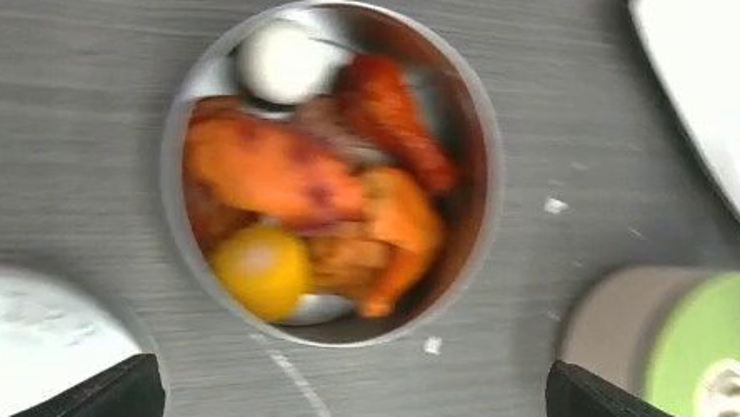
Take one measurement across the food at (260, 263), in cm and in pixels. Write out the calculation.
Real size ≈ 3.7 cm
Opposite edges: (231, 237), (299, 297)
Size in the image = sqrt((299 - 231)^2 + (297 - 237)^2) = 91 px
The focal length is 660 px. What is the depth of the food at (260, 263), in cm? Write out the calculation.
Distance from the camera = focal length * real size / size in the image = 660 * 3.7 / 91 = 26.8 cm
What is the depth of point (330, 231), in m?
0.27
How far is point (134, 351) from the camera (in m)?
0.28
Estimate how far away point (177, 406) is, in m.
0.30
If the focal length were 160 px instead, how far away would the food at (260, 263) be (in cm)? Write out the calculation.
Distance from the camera = focal length * real size / size in the image = 160 * 3.7 / 91 = 6.5 cm
